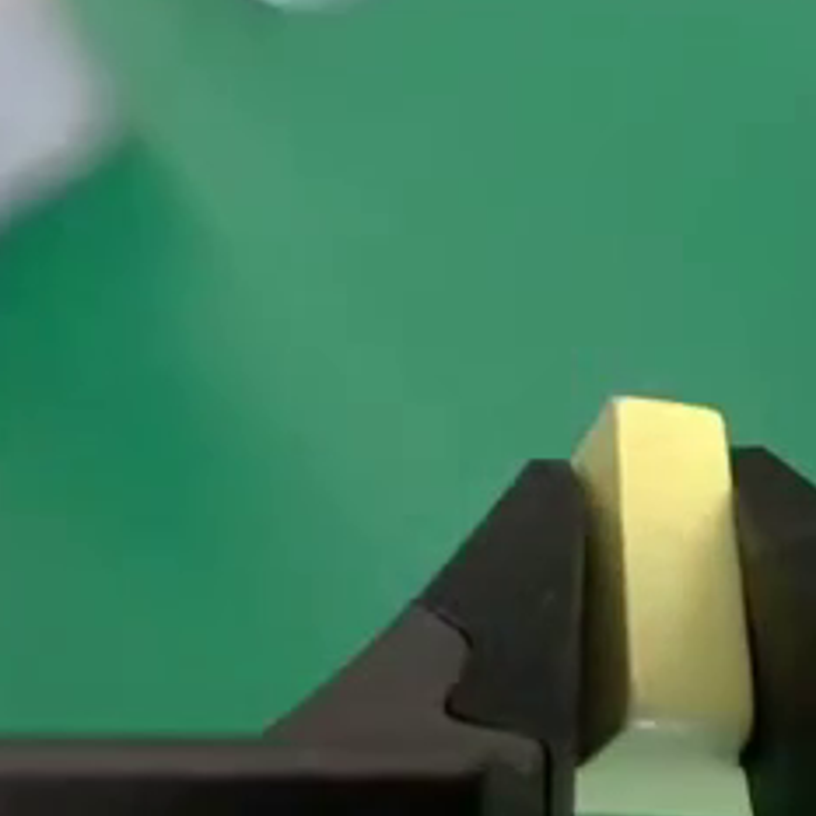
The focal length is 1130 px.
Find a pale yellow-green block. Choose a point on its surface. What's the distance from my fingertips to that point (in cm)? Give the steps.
Where the fingertips would meet: pixel (629, 503), depth ~ 10.9 cm
Pale yellow-green block: pixel (649, 457), depth ~ 9.5 cm
Forward = object depth - fingertip depth = 9.5 - 10.9 = -1.4 cm
Right of the fingertips ~ 0.0 cm
Down from the fingertips ~ -0.6 cm
Straight-line distance = sqrt(forward**2 + right**2 + down**2) = sqrt((-1.4)**2 + 0.0**2 + (-0.6)**2) = 1.5 cm
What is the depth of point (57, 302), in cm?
35.4
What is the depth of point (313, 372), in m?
0.329
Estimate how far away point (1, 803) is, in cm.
3.4
